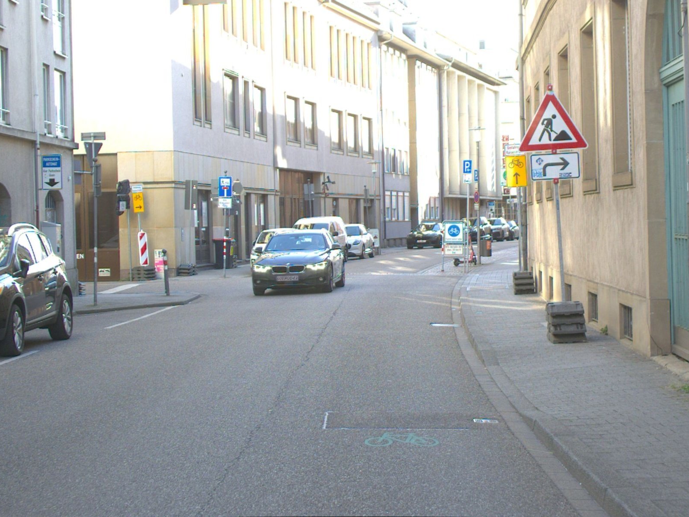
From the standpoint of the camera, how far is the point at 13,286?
1855cm

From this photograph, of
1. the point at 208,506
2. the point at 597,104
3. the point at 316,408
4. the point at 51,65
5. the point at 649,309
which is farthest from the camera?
the point at 51,65

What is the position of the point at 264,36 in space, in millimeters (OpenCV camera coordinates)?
(-3155, -8671, 57927)

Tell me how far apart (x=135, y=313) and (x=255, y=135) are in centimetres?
2920

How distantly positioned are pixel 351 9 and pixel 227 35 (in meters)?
21.6

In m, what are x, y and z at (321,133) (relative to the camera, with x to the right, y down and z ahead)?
(-1.03, -5.70, 67.72)

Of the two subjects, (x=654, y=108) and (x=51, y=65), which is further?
(x=51, y=65)

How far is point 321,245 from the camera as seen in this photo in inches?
1425

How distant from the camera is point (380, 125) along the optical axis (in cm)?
7909

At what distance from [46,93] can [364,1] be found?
45473mm

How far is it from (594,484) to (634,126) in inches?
364

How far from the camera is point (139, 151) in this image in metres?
47.2

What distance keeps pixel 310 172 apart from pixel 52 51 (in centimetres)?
3540

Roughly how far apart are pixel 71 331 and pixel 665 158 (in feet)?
32.4

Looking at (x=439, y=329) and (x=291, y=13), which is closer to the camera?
(x=439, y=329)

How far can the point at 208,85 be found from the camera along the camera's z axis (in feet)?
162

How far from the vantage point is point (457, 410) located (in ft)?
40.8

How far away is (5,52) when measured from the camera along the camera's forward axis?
29.2 m

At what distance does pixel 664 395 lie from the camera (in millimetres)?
12298

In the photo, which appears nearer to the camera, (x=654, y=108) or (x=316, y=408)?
(x=316, y=408)

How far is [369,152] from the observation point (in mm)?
76078

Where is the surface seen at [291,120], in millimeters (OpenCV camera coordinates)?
(-2245, -5765, 62266)

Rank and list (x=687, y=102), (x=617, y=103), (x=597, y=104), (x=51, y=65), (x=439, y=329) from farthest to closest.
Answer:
(x=51, y=65) → (x=439, y=329) → (x=597, y=104) → (x=617, y=103) → (x=687, y=102)
